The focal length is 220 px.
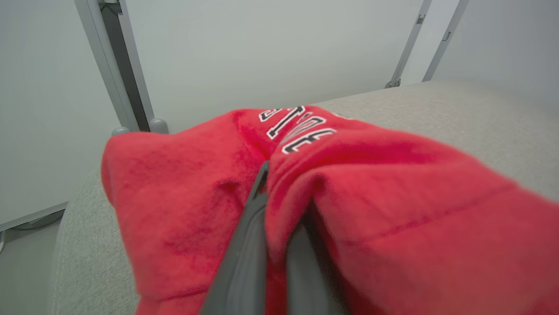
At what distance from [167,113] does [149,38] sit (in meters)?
0.174

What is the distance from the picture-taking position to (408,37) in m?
0.901

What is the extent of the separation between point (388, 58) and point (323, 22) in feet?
1.476

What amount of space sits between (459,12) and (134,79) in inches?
44.56

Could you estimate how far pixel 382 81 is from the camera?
99.6cm

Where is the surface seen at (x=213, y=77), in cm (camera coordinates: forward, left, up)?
(54.6, 16.6, 20.3)

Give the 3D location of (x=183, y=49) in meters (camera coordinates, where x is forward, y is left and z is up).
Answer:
(0.470, 0.210, 0.238)

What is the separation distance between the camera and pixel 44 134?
0.408 meters

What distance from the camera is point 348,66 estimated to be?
2.632 ft

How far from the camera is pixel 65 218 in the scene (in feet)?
0.707

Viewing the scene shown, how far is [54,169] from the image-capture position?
45.3 centimetres

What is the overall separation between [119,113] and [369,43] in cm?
83.5

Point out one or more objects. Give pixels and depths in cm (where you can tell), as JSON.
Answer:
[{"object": "seat", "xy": [480, 105], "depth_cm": 45.4}, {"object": "red clothing", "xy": [393, 175]}]

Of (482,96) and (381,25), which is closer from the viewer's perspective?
(482,96)

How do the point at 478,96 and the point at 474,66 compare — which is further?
the point at 474,66

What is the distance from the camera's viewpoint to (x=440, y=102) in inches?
17.45

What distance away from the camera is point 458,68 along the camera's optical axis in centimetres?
84.3

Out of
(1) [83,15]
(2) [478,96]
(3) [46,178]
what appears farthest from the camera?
(2) [478,96]
